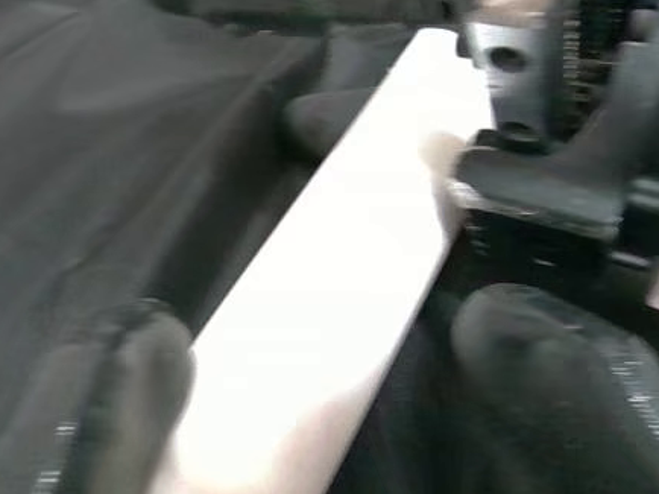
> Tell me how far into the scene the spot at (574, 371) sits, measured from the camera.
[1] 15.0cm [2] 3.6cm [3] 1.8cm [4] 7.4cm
4
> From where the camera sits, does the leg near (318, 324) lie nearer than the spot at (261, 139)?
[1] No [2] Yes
2
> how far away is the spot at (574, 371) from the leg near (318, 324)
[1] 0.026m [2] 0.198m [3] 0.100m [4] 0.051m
4
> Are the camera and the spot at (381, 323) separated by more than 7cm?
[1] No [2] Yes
2
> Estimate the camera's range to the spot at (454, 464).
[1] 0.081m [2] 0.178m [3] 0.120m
3
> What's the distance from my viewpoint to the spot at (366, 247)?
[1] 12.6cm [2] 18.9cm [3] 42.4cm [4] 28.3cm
1
